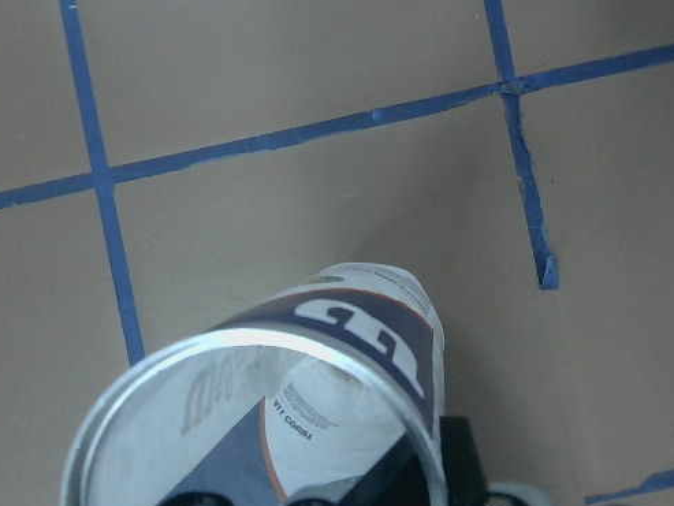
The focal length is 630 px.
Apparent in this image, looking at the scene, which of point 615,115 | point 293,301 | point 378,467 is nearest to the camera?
point 378,467

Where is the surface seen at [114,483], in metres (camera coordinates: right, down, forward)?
(-0.057, 0.059, 0.169)

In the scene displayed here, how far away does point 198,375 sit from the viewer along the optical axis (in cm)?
20.6

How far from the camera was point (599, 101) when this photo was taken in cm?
35.2

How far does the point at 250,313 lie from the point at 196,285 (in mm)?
204

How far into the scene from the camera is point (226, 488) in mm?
191

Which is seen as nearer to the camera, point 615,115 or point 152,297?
point 615,115

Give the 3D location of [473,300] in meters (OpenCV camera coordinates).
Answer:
(0.079, 0.027, 0.364)

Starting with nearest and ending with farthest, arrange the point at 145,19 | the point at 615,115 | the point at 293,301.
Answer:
the point at 293,301
the point at 615,115
the point at 145,19

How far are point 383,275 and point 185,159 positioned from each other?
0.144 m

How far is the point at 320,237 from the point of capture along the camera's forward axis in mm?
373

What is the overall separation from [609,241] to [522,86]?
0.102m

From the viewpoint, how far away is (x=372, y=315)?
179mm

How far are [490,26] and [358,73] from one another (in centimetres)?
8.1

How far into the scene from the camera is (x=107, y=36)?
38.2cm

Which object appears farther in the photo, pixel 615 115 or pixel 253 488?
pixel 615 115

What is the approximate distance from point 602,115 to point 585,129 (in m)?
0.012

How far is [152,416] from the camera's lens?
0.186m

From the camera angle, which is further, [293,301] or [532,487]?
[532,487]

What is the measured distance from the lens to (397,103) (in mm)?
365

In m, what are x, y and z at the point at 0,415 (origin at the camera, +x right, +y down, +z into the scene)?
(-0.201, 0.097, 0.397)

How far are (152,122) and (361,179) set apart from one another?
0.129 m

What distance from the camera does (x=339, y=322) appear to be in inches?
6.47
